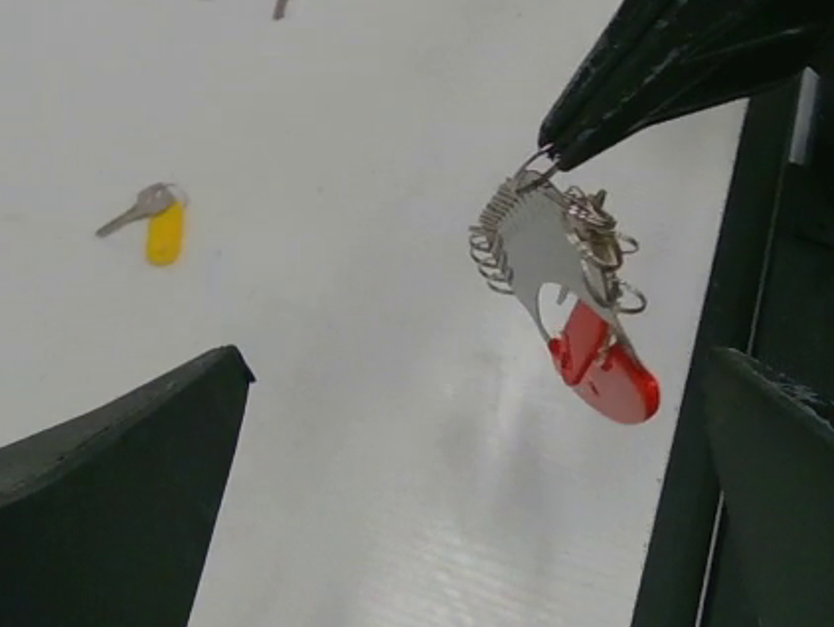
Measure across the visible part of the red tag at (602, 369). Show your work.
Physical span ~ 4.1 cm
Endpoints: (564, 331), (649, 416)
Span in the image = sqrt((649 - 564)**2 + (416 - 331)**2) = 120 px
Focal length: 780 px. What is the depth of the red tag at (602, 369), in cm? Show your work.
Depth = focal length * physical span / span in the image = 780 * 4.1 / 120 = 26.6 cm
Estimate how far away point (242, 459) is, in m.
0.432
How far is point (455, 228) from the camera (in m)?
0.506
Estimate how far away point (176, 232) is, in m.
0.494
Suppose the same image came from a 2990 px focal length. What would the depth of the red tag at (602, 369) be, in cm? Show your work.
Depth = focal length * physical span / span in the image = 2990 * 4.1 / 120 = 102.2 cm
